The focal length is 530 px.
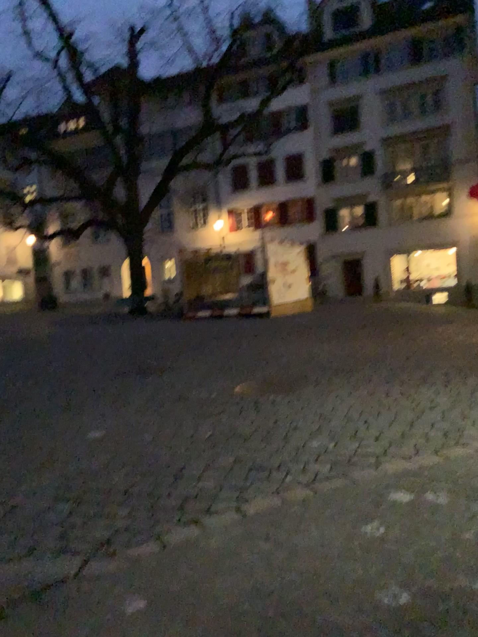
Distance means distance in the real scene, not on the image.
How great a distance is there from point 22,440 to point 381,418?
2.63m

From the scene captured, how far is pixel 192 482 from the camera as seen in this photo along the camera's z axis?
3014 mm

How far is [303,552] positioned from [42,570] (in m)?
1.11

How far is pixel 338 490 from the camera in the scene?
272 cm

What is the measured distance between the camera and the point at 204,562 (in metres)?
2.11

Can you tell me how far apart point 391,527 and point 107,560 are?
47.4 inches

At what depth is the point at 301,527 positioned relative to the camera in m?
2.34

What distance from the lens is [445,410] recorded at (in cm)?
380

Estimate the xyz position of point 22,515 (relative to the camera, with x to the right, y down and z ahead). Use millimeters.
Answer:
(-1123, 1061, 2756)

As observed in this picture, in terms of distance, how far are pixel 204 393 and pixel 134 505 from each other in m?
1.95

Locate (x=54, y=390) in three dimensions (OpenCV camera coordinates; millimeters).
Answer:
(-1701, 736, 4914)

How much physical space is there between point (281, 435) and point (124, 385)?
1900 mm

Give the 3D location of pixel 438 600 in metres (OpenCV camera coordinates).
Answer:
(0.65, 0.93, 1.72)

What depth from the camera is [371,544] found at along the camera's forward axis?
83.0 inches

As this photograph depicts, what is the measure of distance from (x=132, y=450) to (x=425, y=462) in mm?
1861

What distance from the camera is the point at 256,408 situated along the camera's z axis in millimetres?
4340

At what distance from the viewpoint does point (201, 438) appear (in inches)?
146

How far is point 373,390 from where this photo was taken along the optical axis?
455 cm
